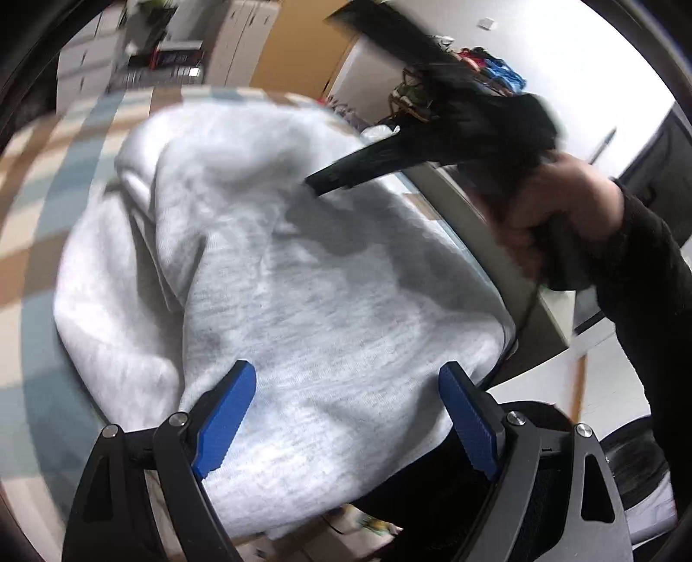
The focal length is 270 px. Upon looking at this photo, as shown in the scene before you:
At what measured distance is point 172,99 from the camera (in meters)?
0.236

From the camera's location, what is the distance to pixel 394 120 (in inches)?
51.47

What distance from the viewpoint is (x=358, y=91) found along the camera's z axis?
62.34 inches

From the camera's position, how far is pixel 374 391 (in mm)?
110

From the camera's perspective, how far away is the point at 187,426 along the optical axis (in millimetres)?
76

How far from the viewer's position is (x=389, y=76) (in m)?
1.374

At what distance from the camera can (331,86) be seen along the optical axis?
1.649 meters

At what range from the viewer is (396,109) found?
4.165 ft
